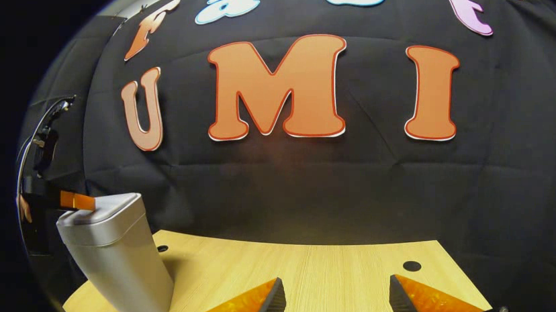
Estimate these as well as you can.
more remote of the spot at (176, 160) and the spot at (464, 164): The spot at (176, 160)
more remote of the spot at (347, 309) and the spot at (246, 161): The spot at (246, 161)
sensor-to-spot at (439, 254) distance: 17.2 inches
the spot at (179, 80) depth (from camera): 23.0 inches
